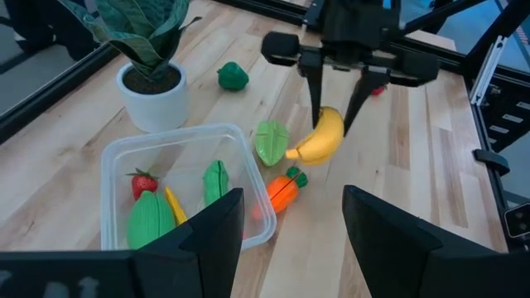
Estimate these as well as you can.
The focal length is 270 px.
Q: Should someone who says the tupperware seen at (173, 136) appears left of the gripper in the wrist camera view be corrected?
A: no
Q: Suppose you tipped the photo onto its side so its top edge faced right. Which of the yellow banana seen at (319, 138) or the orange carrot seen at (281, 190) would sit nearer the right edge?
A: the yellow banana
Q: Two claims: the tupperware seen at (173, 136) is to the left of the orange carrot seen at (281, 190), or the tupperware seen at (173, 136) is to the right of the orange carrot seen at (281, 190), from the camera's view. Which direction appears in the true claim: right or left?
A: left
